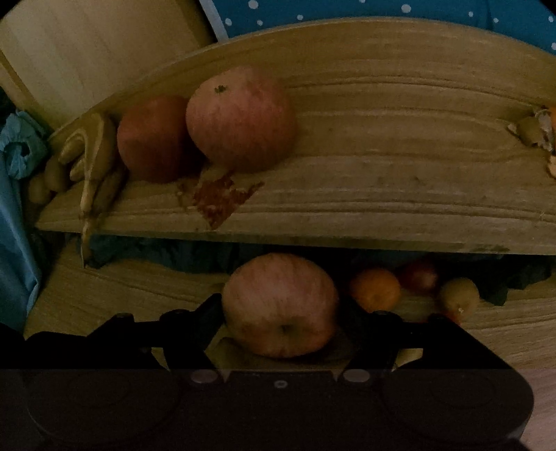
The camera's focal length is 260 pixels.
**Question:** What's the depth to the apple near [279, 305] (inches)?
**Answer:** 4.3 inches

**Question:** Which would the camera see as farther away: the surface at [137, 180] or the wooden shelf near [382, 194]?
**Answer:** the surface at [137, 180]

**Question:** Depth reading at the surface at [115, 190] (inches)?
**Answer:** 7.6 inches

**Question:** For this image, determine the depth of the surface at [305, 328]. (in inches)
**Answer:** 4.5 inches

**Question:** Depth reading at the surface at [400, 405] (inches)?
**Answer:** 1.7 inches

